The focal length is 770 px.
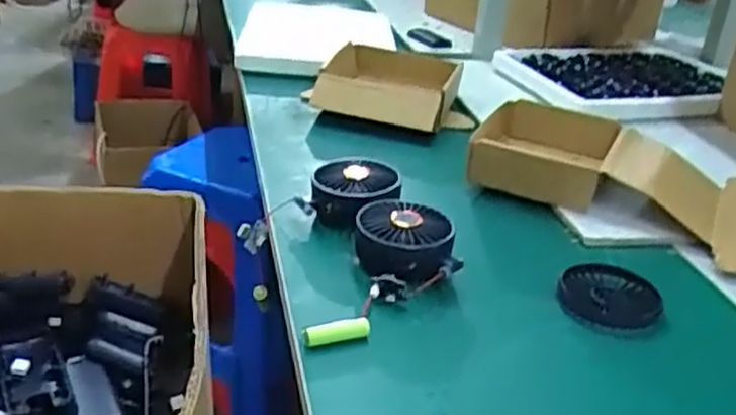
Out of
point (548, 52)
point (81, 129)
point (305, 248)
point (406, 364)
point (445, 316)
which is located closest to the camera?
point (406, 364)

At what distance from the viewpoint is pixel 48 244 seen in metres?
0.640

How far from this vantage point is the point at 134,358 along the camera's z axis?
1.993 ft

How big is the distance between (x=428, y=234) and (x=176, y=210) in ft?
0.696

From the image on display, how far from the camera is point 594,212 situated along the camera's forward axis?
0.786 metres

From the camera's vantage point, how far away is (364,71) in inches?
43.28

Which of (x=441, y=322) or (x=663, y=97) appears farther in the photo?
(x=663, y=97)

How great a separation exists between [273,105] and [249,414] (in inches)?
23.49

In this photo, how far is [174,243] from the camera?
649 mm

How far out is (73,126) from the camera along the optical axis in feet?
8.071

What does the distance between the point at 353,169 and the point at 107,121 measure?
1.704m

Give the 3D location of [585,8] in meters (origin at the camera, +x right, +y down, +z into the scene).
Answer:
(0.367, -0.335, 1.297)

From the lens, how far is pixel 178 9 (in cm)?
218.4

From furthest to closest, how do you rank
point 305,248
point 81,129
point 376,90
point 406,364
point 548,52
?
point 81,129 > point 548,52 > point 376,90 > point 305,248 > point 406,364

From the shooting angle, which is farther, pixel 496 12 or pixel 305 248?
pixel 496 12

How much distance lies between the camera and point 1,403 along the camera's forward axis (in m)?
0.555

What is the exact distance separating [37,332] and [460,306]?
1.132 feet

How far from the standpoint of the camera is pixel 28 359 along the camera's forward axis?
591 millimetres

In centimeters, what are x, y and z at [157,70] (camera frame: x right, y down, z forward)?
(-71.8, -46.6, 262.3)

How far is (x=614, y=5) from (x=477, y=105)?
355mm

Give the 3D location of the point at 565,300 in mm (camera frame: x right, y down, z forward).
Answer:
(170, 80, 664)

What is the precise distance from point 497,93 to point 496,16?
168mm

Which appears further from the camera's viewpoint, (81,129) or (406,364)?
(81,129)
